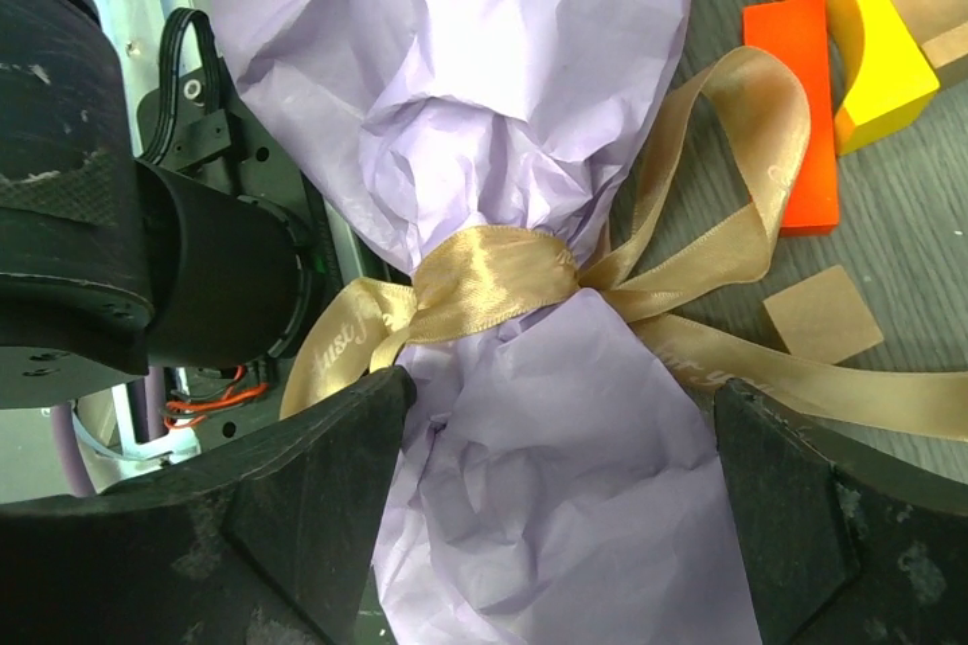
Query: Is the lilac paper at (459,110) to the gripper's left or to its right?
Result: Left.
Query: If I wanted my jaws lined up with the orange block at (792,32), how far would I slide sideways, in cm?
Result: 7.4 centimeters to the right.
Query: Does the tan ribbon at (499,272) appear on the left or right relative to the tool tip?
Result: Left.
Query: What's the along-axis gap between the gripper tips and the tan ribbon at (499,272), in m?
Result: About 0.012 meters.
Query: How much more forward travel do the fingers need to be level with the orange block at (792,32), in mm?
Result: About 105 millimeters.
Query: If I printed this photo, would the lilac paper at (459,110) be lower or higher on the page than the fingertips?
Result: Higher.
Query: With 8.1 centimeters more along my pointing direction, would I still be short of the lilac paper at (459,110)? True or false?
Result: False.
